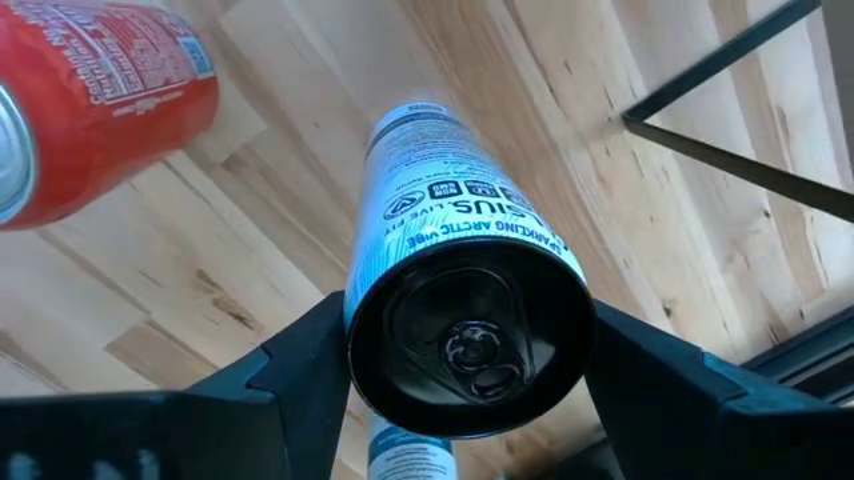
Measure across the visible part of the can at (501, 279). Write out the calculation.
Real span ≈ 5.2 cm
Edge pixels: (352, 257), (587, 293)
Span in the image = √((587 − 352)² + (293 − 257)²) = 238 px
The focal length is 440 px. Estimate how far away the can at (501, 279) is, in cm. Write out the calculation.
Distance = focal length × real span ÷ span in the image = 440 × 5.2 ÷ 238 = 9.6 cm
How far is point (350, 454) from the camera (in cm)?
33.7
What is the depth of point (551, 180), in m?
0.257
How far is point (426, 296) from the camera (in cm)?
8.8
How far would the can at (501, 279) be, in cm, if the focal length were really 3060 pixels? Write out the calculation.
Distance = focal length × real span ÷ span in the image = 3060 × 5.2 ÷ 238 = 66.9 cm
